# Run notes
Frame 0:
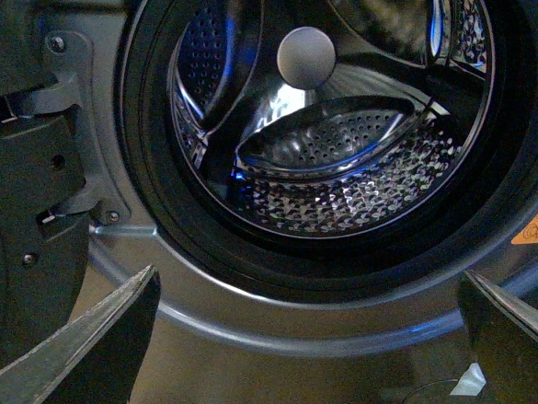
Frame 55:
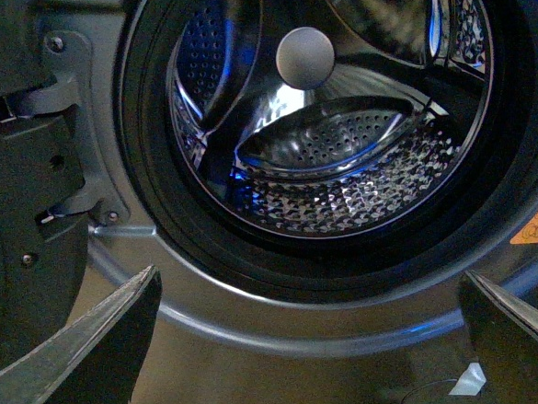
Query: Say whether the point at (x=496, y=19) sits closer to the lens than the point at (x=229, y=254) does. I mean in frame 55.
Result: yes
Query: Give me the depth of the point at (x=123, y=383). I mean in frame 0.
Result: About 81 mm.
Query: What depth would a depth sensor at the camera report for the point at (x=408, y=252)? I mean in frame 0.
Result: It's about 419 mm away.
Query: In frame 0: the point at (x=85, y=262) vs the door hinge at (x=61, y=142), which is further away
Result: Farther: the point at (x=85, y=262)
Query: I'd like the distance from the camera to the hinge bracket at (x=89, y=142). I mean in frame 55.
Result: I'd say 288 mm.
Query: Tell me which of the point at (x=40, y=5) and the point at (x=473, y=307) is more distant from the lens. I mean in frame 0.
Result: Farther: the point at (x=40, y=5)
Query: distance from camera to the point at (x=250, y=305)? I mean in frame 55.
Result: Close to 408 mm.
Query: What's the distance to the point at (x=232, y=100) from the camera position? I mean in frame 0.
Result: 661 mm.
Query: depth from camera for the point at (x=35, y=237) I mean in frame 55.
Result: Roughly 263 mm from the viewpoint.
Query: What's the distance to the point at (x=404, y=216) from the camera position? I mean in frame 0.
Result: Depth: 456 mm.
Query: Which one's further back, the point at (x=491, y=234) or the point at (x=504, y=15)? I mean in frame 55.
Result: The point at (x=491, y=234) is farther.
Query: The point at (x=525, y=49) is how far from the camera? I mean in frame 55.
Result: Maybe 286 mm.
